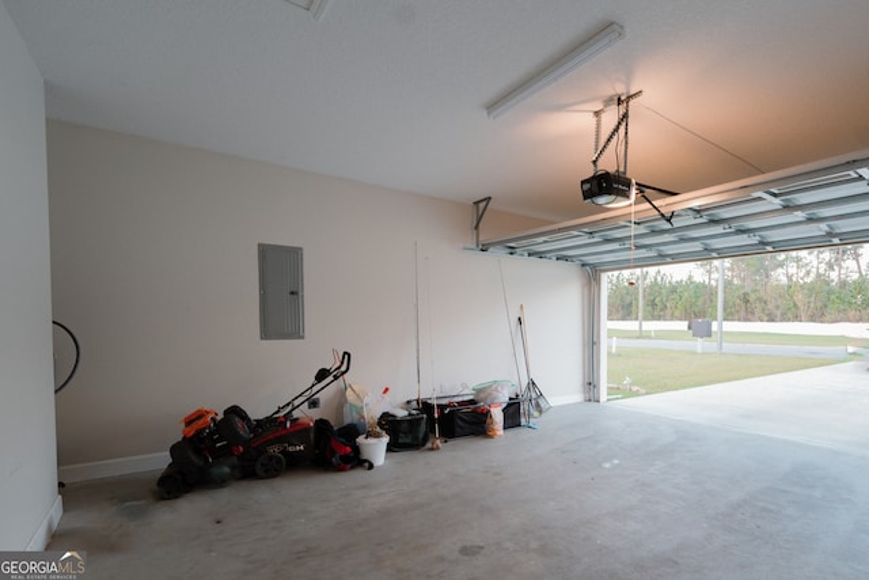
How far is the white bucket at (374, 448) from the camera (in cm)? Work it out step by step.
Opposite edges: (356, 440), (389, 440)
Actual size ≈ 32.9 cm
Size in the image = 389 - 356 = 33 px
Focal length ≈ 380 px
Distance from the camera = focal length * actual size / size in the image = 380 * 32.9 / 33 = 378.8 cm
